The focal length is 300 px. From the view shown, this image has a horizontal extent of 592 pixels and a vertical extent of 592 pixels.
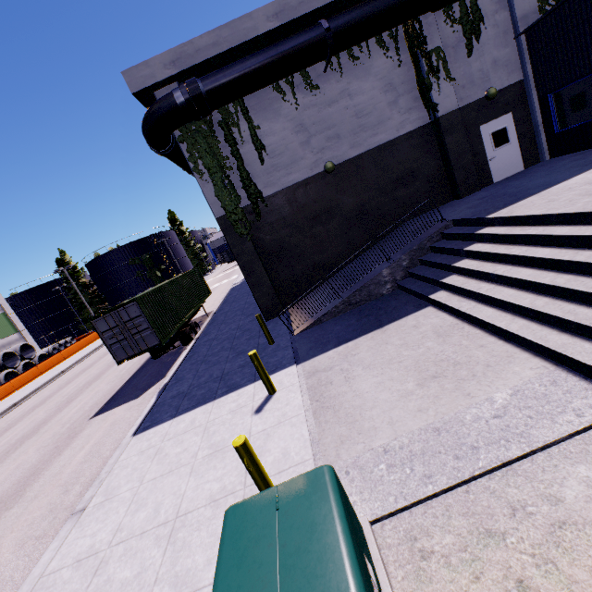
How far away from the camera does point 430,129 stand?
12.7 m

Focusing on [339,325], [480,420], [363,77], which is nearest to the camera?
[480,420]

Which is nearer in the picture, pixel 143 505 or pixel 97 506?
pixel 143 505

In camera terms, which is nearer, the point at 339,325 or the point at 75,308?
the point at 339,325

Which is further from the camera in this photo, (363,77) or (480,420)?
(363,77)

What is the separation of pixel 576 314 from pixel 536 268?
1709 millimetres

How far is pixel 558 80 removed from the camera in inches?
444

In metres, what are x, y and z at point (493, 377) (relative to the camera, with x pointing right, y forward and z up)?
(3.27, 4.90, -1.36)

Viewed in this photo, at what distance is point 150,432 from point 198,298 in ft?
42.9

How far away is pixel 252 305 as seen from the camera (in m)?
17.8

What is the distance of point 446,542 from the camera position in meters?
3.21

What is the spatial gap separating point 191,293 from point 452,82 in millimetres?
17398

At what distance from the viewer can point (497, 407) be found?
172 inches

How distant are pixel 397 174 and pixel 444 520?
12.7 meters

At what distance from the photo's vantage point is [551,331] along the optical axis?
498cm

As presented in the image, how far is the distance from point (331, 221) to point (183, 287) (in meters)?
10.7

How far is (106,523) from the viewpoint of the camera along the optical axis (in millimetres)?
5516

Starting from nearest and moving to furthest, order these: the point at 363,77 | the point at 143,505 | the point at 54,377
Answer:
the point at 143,505 → the point at 363,77 → the point at 54,377

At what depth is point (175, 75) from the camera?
10.7 m

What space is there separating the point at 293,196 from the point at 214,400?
8799 millimetres

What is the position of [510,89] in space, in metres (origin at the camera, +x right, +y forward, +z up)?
(8.91, 12.31, 8.60)

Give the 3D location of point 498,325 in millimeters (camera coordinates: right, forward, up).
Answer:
(3926, 5750, -566)

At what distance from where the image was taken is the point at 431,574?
3.01 meters
